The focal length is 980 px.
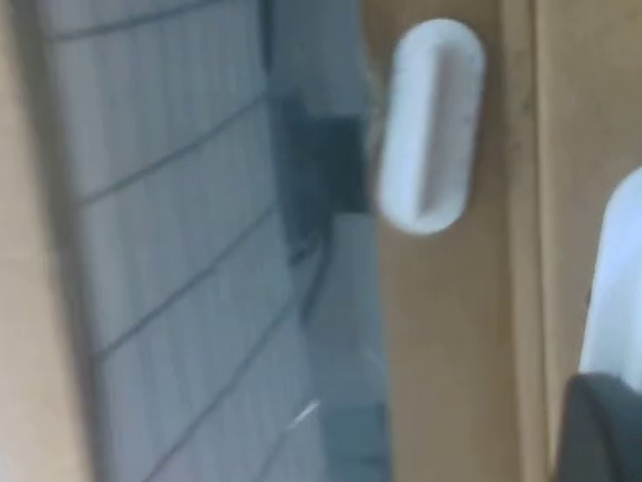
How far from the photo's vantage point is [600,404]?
10.6 cm

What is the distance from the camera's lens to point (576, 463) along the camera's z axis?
0.367ft

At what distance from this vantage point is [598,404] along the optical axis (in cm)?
10.6

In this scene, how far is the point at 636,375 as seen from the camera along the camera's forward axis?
0.384ft
